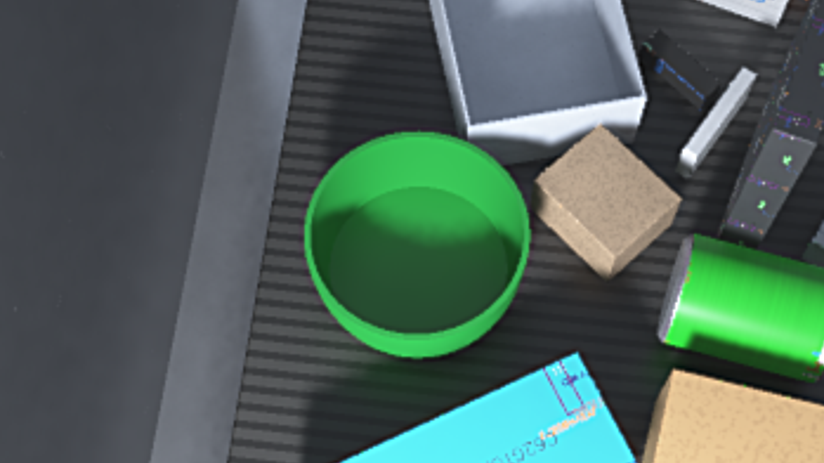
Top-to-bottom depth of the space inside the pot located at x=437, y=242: 6cm
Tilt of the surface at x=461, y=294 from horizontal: 0°
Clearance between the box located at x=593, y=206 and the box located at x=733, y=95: 3cm
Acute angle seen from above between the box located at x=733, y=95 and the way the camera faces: 39°
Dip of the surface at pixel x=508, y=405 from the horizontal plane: 0°
